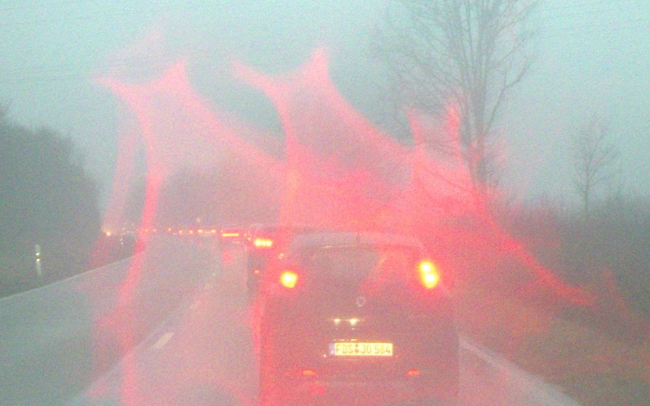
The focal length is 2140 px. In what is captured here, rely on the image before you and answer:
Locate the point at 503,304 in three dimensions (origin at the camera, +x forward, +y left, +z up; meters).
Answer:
(16.79, -1.40, -0.79)

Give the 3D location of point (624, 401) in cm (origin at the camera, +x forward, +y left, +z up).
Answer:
(1793, -252, -166)

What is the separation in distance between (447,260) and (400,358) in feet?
2.80

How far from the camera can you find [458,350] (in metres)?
16.8

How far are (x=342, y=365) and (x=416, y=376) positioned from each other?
0.59 metres

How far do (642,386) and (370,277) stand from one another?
11.6ft

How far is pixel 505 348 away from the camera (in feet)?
55.1

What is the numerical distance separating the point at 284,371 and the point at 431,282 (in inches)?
53.4

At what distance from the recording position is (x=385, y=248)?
1713cm

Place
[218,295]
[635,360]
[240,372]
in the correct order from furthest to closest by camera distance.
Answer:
[218,295], [635,360], [240,372]

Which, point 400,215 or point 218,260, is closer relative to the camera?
point 400,215

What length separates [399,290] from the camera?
55.0ft

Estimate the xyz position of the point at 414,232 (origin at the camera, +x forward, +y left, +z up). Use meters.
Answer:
(16.89, -0.70, -0.23)

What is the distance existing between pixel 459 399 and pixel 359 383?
790 millimetres

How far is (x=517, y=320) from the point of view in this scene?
16.7 metres

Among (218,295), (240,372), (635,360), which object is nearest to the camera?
(240,372)

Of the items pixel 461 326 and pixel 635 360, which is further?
pixel 635 360

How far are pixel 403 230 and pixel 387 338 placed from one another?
0.86 meters

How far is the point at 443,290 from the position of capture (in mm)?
16937

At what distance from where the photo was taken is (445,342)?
54.9ft

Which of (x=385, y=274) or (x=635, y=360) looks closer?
(x=385, y=274)

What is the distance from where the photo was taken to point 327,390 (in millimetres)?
16774

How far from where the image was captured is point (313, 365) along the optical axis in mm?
16722
